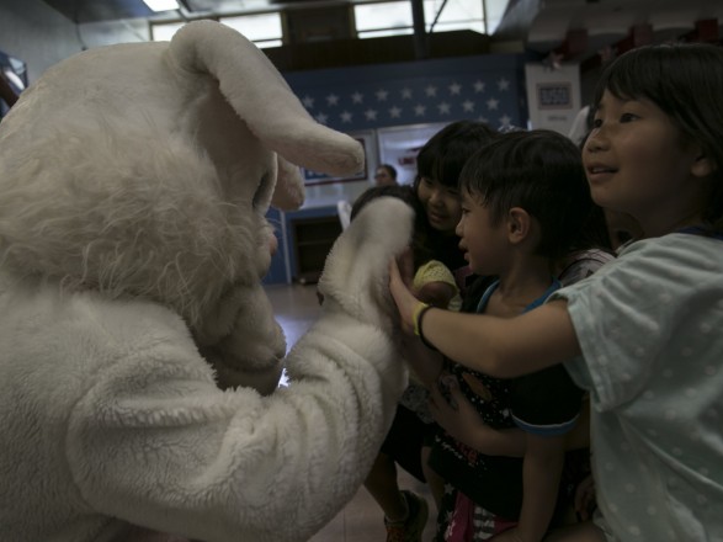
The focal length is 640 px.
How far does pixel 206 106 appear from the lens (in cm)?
81

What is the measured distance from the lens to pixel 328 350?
2.58 feet

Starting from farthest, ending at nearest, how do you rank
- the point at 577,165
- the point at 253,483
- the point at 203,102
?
the point at 577,165 → the point at 203,102 → the point at 253,483

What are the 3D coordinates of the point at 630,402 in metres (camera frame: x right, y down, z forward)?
(0.34, 0.17, 0.81)

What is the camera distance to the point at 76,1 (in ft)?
23.9

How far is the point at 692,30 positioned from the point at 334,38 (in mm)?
4809

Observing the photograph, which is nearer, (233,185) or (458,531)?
(233,185)

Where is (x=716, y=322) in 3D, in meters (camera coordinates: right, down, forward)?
(0.43, 0.06, 0.77)

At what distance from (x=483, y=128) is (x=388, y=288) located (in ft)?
2.13

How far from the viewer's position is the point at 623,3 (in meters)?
6.56

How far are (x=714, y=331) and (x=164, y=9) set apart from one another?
28.4 ft

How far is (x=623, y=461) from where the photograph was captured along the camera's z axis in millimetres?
866

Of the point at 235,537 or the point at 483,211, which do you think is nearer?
the point at 235,537

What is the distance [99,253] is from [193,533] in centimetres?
33

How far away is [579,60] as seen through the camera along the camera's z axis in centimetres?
784

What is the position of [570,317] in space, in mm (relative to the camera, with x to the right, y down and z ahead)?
(259, 57, 785)

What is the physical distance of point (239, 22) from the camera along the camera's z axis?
382 inches

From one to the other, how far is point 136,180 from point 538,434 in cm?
64

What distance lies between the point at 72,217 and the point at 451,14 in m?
10.1

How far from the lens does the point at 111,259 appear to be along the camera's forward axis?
73cm

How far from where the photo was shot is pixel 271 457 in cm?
70

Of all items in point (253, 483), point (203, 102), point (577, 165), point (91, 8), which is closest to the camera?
point (253, 483)
